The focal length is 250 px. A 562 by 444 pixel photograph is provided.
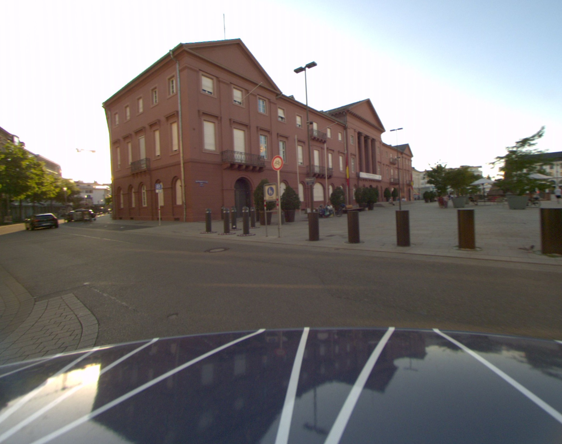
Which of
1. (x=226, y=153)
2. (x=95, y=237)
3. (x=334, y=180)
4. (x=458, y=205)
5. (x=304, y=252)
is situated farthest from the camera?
(x=334, y=180)

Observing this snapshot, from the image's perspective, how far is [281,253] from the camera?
797 cm

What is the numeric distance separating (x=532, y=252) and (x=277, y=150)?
25.7 metres

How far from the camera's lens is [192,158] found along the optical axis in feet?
69.2

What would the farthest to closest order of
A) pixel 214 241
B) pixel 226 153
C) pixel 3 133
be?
pixel 3 133, pixel 226 153, pixel 214 241

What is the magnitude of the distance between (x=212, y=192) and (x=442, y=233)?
18.4 meters

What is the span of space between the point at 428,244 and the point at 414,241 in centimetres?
59

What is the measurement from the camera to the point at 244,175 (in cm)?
2488

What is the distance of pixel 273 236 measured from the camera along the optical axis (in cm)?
1159

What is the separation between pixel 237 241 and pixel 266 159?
726 inches

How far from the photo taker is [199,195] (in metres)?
21.7

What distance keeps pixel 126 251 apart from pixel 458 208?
95.5 feet

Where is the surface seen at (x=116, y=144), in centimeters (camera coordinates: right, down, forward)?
(-1914, -929, 3126)

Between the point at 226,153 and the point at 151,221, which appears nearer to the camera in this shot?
the point at 226,153

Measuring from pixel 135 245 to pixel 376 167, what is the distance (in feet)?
163

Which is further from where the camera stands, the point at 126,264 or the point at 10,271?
the point at 10,271

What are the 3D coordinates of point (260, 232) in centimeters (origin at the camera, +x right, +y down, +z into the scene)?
(-97, 54, 1360)

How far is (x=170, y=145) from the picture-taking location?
75.4ft

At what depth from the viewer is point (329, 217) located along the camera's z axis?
853 inches

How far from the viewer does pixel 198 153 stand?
70.4 ft

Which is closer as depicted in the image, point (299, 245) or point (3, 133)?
point (299, 245)

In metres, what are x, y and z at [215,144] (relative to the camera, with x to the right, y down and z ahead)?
(-5.73, -7.01, 22.86)

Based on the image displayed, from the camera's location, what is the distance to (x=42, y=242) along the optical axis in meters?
16.0
